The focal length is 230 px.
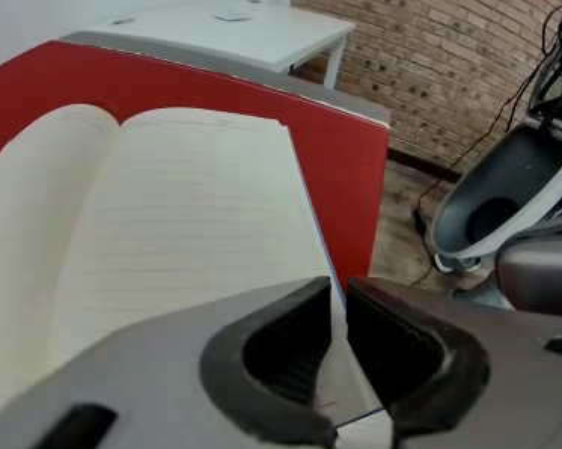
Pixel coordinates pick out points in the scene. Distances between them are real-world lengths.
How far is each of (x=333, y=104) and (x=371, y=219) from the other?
6.38 inches

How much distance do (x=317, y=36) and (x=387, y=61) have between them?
76.9 centimetres

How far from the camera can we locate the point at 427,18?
640 millimetres

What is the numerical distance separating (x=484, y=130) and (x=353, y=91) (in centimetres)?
84.9

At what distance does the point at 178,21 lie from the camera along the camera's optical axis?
41.6 cm

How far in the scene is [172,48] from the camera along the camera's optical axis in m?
0.31

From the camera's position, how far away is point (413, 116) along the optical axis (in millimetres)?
1062

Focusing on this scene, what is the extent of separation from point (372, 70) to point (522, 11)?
2.854ft

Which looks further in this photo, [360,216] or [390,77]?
[390,77]

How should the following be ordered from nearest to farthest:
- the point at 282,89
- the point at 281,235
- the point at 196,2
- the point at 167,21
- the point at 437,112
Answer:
the point at 281,235 < the point at 282,89 < the point at 167,21 < the point at 196,2 < the point at 437,112

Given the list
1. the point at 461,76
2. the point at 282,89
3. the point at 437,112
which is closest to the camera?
the point at 282,89

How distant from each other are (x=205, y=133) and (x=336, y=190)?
109mm

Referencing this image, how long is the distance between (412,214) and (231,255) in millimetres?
1246

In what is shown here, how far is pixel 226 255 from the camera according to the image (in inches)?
5.41

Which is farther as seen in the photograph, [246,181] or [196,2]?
[196,2]

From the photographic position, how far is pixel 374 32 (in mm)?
809

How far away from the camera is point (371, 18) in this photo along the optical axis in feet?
2.50

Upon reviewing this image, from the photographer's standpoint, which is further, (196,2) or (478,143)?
(478,143)

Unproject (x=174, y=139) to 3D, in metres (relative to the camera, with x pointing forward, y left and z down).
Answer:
(0.160, 0.082, -0.059)

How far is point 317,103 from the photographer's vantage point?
0.23 m

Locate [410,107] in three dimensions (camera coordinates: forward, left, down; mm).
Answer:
(1030, -726, -651)

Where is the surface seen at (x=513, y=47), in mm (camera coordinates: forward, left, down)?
(510, -1111, -821)

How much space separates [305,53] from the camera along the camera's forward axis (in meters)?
0.38
